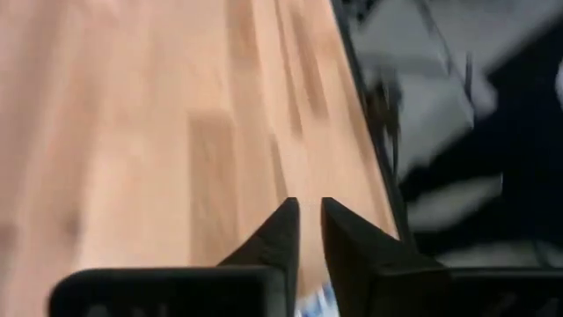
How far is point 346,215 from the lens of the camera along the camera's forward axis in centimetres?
8.8

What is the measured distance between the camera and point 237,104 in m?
0.392

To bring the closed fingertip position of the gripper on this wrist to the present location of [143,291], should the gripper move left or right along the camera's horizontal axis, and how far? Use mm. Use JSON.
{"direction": "left", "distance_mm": 28}

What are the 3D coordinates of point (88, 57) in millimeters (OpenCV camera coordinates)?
(-241, -127, 347)

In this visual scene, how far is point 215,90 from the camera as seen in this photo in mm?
391

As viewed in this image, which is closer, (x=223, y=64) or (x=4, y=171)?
(x=4, y=171)

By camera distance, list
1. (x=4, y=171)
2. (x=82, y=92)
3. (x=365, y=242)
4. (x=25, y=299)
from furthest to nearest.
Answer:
(x=82, y=92)
(x=4, y=171)
(x=25, y=299)
(x=365, y=242)

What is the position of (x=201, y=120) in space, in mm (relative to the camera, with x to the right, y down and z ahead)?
(-105, -52, 359)

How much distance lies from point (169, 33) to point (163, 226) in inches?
11.04

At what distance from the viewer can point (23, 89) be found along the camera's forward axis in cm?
30.4

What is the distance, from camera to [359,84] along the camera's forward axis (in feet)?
1.642

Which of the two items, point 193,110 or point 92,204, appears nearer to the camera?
point 92,204

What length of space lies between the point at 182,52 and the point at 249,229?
26.7 centimetres

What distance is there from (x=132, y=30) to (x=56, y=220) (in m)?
0.267

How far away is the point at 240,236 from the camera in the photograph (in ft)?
1.016

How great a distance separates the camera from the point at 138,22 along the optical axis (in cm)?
39.8

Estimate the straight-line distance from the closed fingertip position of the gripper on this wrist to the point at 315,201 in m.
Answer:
0.255

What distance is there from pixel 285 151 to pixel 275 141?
0.77 inches

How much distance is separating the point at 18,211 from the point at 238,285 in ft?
1.056

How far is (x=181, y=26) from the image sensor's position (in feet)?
1.388

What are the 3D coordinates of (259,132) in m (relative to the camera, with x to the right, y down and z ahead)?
(-0.033, -0.038, 0.384)

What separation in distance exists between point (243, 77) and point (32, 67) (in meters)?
0.244

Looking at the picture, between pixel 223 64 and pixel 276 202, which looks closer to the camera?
pixel 276 202

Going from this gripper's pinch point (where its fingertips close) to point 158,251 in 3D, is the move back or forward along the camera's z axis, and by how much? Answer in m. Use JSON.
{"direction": "forward", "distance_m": 0.167}

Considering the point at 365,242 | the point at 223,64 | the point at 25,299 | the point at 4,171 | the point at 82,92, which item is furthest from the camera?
the point at 223,64

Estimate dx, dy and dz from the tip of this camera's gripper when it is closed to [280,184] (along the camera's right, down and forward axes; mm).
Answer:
(-15, 10, 246)

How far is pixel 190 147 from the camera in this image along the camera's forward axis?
1.111 ft
